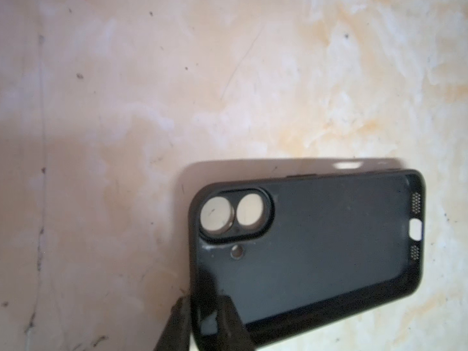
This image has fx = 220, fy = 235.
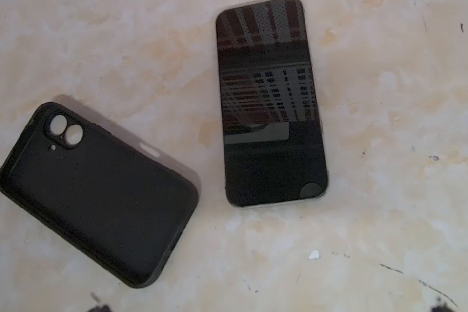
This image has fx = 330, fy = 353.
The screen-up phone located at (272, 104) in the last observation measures 0.069 m across.
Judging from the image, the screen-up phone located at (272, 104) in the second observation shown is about 0.145 m long.
